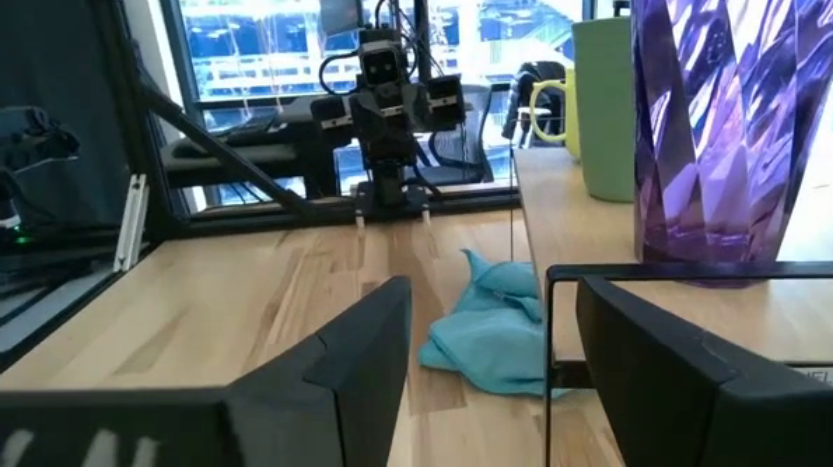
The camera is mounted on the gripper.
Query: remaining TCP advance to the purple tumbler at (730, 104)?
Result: Roughly 8.2cm.
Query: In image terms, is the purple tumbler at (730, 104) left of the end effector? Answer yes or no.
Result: No.
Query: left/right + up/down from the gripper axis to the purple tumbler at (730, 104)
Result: 9.5cm right / 3.5cm up.
